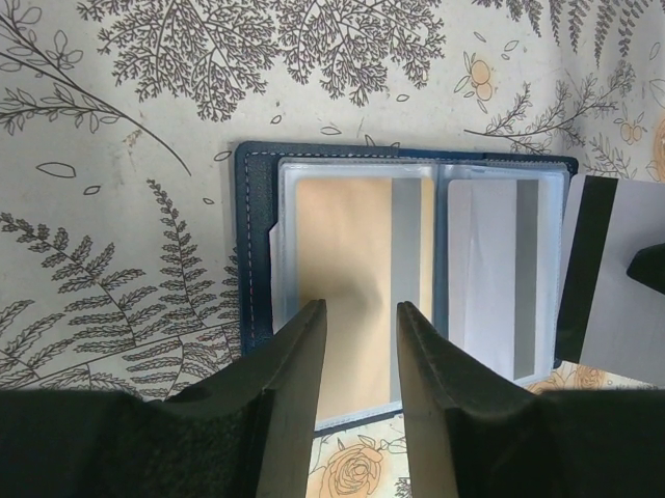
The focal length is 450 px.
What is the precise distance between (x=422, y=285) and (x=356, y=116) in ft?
0.22

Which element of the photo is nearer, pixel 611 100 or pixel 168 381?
pixel 168 381

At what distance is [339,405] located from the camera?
0.16 meters

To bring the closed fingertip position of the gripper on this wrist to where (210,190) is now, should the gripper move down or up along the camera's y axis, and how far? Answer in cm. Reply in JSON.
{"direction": "up", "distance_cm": 3.8}

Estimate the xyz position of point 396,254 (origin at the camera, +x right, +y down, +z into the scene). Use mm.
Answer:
(23, 2, 161)

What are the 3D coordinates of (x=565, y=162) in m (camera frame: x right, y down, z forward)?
(0.109, -0.041, 0.201)

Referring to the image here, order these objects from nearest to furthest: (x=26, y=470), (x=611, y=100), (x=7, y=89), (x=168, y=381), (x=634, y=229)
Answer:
(x=26, y=470), (x=7, y=89), (x=168, y=381), (x=634, y=229), (x=611, y=100)

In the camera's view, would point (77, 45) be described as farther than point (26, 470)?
Yes

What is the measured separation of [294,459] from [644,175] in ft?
0.82

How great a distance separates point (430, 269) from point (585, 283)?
0.08 metres

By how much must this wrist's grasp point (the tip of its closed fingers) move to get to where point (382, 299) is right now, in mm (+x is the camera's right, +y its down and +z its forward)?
(9, -2, 13)

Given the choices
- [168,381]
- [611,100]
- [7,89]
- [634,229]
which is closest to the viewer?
[7,89]

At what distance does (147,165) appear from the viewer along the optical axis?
133 millimetres

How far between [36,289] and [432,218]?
0.412 feet

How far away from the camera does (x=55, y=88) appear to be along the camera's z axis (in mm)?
123

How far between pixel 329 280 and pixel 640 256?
128 millimetres

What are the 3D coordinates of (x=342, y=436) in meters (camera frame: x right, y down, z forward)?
(0.004, 0.072, 0.170)

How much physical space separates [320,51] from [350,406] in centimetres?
12.5

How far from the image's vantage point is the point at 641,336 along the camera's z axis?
17.8 centimetres

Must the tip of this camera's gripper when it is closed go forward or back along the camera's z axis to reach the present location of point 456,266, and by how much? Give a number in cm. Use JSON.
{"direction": "forward", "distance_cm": 2.3}

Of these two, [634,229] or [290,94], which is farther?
[634,229]

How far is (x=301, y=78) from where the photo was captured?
15.0cm

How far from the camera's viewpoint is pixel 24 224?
123 mm

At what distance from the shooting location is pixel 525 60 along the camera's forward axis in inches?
7.50

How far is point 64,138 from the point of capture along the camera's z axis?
0.12 meters

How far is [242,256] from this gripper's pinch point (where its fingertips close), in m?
0.04

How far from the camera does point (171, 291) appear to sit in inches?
5.49
